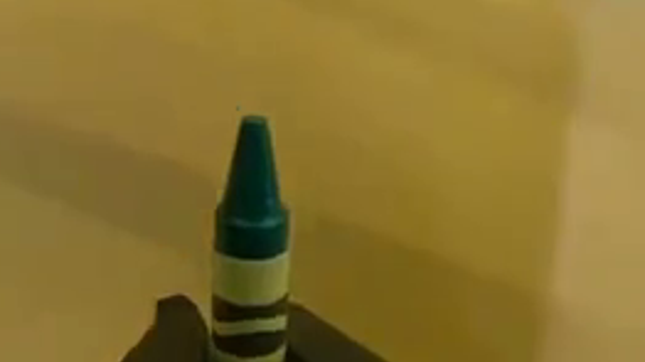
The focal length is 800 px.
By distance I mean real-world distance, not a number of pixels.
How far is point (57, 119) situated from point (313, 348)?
0.205ft

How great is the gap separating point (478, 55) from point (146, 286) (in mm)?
64

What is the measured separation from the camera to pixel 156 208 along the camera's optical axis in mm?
126

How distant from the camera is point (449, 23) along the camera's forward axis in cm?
13.4

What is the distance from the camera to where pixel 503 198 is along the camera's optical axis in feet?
0.435

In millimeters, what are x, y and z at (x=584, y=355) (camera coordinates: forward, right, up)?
(132, 40, -27)

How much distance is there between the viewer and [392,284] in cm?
12.9

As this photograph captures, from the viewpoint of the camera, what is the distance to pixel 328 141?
5.13 inches

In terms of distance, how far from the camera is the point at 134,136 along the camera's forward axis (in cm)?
12.7

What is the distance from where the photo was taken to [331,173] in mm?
130

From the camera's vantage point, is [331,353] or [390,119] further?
[390,119]

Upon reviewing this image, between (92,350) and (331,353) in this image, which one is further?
(92,350)

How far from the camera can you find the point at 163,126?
0.418ft

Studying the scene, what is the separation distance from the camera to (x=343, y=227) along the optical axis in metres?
0.129

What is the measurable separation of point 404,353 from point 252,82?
1.93 inches

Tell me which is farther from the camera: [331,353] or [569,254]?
[569,254]

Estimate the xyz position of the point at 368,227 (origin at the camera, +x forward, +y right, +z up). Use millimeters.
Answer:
(130, 7, -7)

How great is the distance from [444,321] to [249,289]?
55 millimetres

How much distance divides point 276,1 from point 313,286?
46mm

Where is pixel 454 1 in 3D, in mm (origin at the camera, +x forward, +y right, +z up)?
(134, 20, 29)
